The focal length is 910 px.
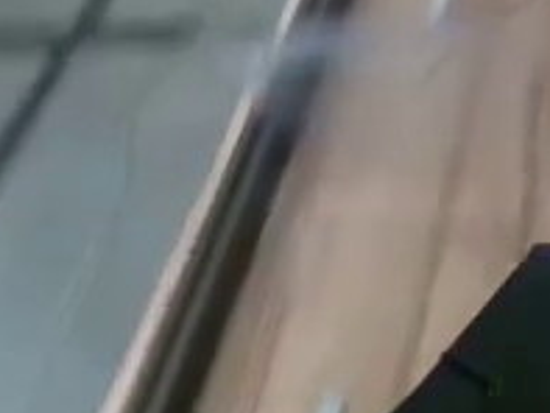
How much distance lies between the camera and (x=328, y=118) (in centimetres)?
49.0

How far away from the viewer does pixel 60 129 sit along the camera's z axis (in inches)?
85.89

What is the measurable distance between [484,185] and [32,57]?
212.6cm

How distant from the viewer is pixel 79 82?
2.262 m

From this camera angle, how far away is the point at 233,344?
43.2cm

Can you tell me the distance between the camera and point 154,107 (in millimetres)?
2084

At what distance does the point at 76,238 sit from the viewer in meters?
1.945

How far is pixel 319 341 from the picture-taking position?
0.413m

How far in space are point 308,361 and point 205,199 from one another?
10.6 centimetres

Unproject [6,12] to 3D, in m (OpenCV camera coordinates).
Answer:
(-0.683, -0.519, 2.578)

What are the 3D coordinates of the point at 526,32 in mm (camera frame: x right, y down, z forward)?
(133, -93, 462)

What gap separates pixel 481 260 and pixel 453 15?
163 millimetres

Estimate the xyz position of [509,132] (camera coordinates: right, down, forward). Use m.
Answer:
(0.114, -0.036, 0.430)

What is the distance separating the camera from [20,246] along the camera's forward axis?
2005 mm

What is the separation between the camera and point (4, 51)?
247.3 cm

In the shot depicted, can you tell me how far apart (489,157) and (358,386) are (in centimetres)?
12.5
